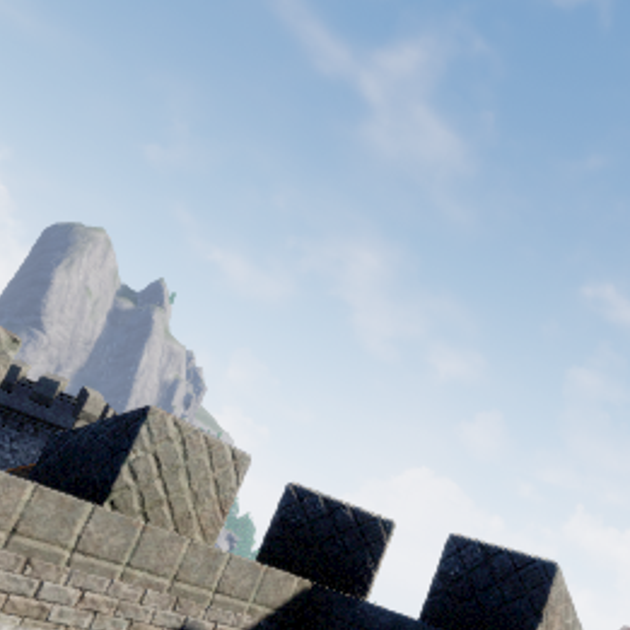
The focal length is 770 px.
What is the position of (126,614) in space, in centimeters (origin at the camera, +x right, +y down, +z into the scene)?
(-159, 266, 694)

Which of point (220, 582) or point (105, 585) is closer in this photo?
point (105, 585)

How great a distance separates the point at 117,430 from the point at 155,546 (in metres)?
1.11

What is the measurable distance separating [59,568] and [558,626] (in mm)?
4574

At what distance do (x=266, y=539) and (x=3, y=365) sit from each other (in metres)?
3.65

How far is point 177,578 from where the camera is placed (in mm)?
7265

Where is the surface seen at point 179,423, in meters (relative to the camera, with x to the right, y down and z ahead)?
(-1.18, 1.08, 7.57)

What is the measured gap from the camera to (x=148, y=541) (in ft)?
23.1

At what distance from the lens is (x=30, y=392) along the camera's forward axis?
56.8m

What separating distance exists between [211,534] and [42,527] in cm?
187

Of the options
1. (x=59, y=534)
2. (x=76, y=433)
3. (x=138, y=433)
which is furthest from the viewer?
(x=76, y=433)

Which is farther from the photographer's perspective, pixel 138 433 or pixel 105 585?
pixel 138 433

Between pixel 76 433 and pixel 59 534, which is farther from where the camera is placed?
pixel 76 433

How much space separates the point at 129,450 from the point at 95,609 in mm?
1375

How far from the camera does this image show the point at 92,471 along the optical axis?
7.37 meters

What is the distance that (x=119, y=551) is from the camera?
270 inches

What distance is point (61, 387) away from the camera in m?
57.0

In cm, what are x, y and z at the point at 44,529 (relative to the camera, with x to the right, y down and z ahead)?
(-202, 174, 643)

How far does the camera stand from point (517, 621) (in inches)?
275

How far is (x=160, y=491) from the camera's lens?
745 centimetres

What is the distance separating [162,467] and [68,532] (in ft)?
3.66

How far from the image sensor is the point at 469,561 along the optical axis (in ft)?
25.1

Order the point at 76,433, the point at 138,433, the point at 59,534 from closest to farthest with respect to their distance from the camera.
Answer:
the point at 59,534, the point at 138,433, the point at 76,433
